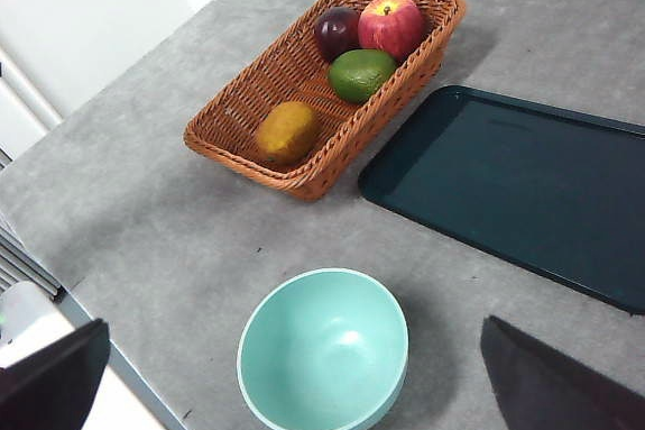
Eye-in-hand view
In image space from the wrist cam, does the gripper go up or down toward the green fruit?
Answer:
up
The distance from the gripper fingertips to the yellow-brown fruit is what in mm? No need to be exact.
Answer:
about 396 mm
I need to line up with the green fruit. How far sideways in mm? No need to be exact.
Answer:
right by 67 mm
